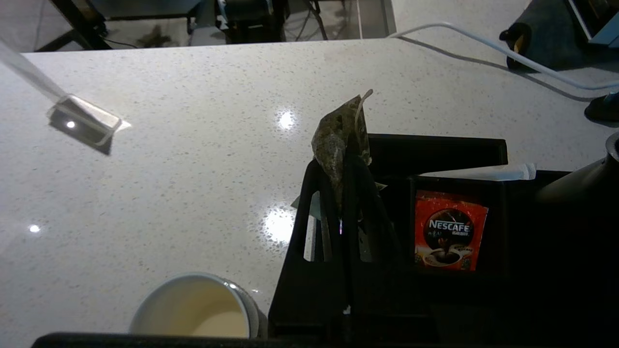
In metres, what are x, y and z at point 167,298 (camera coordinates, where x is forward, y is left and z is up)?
(0.246, 0.114, -0.097)

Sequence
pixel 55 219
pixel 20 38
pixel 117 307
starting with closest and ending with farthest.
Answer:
pixel 117 307
pixel 55 219
pixel 20 38

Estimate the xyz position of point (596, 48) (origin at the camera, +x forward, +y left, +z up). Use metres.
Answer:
(0.402, -0.373, 0.167)

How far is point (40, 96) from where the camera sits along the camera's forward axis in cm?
43.4

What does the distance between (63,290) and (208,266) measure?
0.524 ft

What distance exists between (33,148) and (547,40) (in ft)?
2.250

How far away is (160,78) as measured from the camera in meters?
0.442

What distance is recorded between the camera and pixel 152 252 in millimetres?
346

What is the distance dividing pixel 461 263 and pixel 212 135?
320 millimetres

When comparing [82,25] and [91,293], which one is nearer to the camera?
[91,293]

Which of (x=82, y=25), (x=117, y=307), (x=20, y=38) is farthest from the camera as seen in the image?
(x=20, y=38)

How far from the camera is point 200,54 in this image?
0.457 meters

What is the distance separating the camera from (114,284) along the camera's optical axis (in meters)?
0.334

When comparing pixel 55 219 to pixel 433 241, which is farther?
pixel 55 219

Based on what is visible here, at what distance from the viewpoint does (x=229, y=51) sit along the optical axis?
45.6 cm

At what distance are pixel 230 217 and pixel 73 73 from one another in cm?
33.6

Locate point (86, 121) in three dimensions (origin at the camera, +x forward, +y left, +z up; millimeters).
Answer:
(404, 295, 73)

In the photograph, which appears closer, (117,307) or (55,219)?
(117,307)

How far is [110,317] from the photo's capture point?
0.321 metres

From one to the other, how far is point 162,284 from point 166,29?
5.702 ft

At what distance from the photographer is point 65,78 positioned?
1.466ft

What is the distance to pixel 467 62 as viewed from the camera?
0.427 m

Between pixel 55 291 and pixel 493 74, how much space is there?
59.2cm
